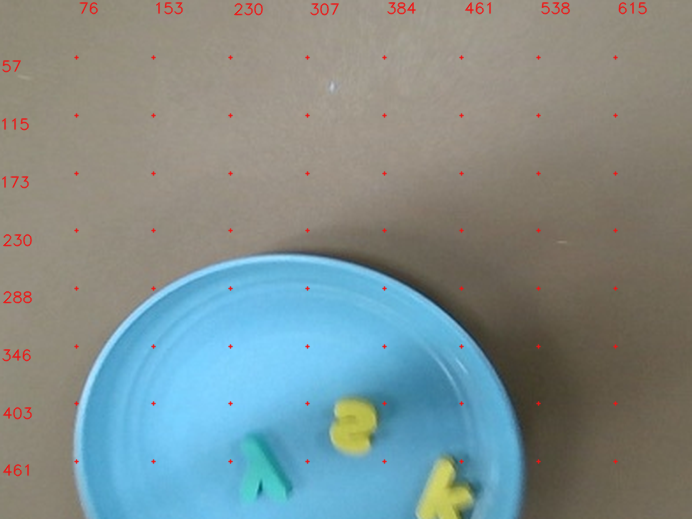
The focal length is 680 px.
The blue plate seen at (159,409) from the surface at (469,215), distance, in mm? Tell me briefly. Looks like 166 millimeters.
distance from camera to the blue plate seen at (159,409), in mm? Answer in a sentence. It's about 313 millimeters away.
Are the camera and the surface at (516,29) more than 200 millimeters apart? yes
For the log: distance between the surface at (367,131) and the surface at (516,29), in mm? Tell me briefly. 72 millimeters or so.
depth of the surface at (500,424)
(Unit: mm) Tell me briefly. Estimated at 284 millimeters.
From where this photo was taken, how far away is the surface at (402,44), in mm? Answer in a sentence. It's 287 millimeters away.
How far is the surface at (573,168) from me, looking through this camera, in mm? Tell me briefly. Estimated at 287 millimeters.
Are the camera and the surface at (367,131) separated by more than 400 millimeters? no
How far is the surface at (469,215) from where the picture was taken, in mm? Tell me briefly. 295 millimeters, roughly.
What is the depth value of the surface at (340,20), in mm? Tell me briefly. Roughly 288 millimeters from the viewpoint.
